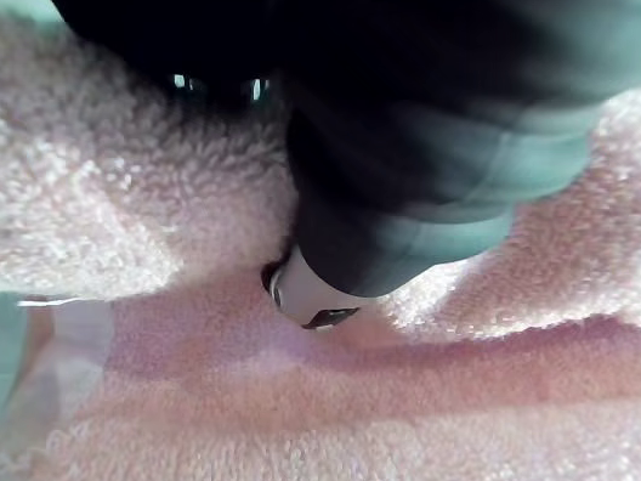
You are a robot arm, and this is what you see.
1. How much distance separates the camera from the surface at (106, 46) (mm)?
78 mm.
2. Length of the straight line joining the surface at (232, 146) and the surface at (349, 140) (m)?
0.029 m.
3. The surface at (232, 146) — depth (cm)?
8.4 cm.
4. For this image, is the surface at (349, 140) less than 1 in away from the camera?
No.
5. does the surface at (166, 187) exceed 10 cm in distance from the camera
No.
